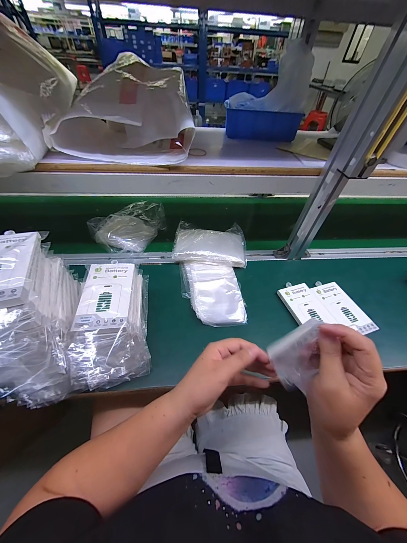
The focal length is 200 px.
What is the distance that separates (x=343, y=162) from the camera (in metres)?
0.37

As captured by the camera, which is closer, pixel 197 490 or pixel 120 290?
pixel 197 490

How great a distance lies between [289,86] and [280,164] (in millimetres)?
187

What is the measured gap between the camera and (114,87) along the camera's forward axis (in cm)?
38.0

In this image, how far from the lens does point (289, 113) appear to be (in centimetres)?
49.8

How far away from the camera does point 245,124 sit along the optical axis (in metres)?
0.51

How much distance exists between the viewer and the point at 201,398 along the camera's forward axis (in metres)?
0.23

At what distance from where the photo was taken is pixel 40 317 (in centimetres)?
25.3

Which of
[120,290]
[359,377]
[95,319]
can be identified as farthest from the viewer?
[120,290]

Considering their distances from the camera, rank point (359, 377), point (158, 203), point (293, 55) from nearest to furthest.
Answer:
point (359, 377)
point (293, 55)
point (158, 203)

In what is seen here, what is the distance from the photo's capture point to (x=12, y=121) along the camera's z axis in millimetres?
311

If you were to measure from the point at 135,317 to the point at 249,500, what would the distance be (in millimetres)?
264

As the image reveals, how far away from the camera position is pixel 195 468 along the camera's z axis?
1.049 feet

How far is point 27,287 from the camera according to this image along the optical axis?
247 mm

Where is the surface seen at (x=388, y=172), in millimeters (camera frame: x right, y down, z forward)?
(409, -219, 442)

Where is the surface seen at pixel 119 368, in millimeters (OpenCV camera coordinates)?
(-130, 149, 308)

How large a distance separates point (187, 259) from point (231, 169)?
0.23 meters

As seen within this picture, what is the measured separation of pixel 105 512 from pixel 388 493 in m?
0.32

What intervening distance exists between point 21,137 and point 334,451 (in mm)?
617

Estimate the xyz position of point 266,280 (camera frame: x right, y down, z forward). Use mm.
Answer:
(160, 23, 510)

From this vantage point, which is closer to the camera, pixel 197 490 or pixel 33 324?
pixel 197 490

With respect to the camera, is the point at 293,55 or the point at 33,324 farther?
the point at 293,55

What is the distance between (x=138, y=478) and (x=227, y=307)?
0.30 m
